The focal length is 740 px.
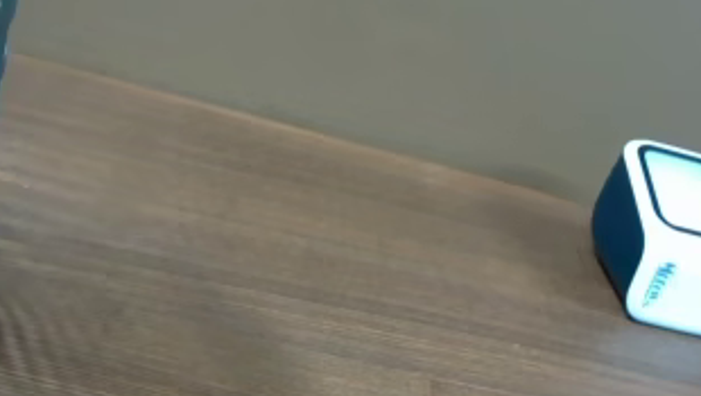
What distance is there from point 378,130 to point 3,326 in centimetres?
37.7

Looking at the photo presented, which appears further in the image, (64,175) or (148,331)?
(64,175)

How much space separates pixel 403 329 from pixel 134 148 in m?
0.234

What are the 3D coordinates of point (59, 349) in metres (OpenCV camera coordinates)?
(-0.136, 0.071, 0.336)

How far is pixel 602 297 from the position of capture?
20.45 inches

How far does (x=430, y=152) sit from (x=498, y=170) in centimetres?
6.3

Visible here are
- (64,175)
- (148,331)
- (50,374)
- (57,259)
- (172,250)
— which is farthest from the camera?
(64,175)

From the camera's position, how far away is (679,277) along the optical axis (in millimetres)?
487

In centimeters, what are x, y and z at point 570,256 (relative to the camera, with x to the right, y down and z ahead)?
(16.5, 4.4, 55.8)

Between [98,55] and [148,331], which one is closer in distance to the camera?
[148,331]

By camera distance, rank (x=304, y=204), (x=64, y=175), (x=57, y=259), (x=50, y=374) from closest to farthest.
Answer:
(x=50, y=374) → (x=57, y=259) → (x=64, y=175) → (x=304, y=204)

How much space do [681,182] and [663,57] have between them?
0.127m

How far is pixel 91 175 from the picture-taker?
0.472 metres

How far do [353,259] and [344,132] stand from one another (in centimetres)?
19.6

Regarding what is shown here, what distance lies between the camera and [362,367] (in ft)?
1.264

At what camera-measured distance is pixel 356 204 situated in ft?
1.758

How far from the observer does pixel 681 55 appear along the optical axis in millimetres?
600

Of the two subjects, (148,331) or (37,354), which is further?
(148,331)

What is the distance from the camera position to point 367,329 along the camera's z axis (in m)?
0.415

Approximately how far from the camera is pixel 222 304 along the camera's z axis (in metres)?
0.397

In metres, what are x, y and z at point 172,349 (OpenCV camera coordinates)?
(-0.088, 0.075, 0.357)

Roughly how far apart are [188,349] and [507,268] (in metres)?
0.248

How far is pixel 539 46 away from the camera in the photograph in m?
0.602
